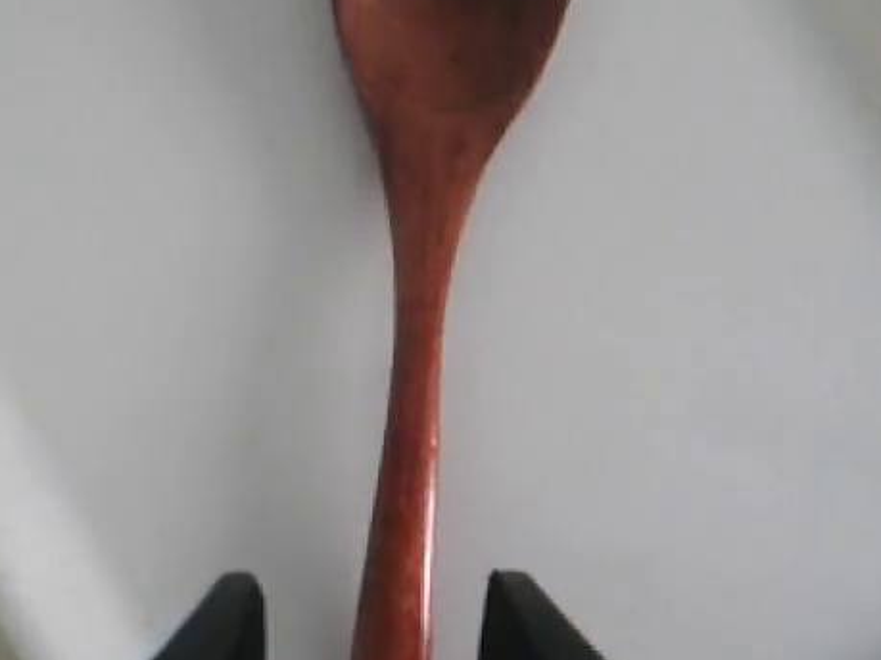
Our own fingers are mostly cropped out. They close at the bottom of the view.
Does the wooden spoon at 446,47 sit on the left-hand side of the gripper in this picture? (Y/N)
N
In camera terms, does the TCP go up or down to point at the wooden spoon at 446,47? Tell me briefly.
The answer is up.
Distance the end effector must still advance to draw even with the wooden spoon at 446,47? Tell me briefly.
That'd be 6 centimetres.
